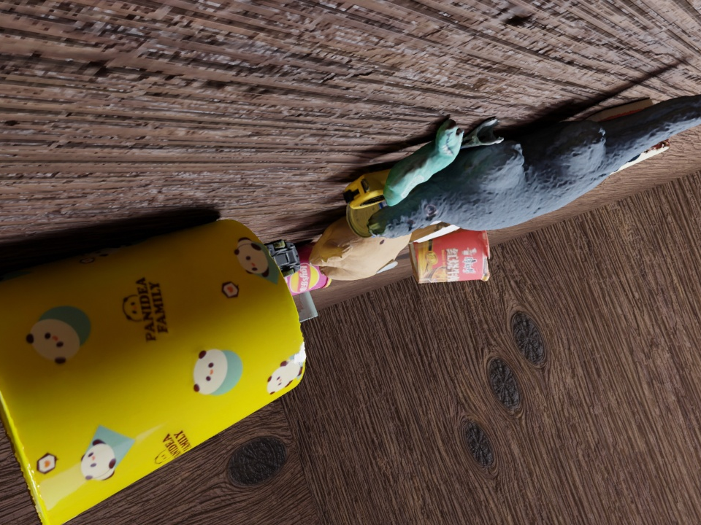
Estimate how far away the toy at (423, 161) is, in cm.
60.7
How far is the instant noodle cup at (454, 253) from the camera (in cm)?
106.5
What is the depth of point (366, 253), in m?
0.82
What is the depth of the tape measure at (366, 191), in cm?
66.9
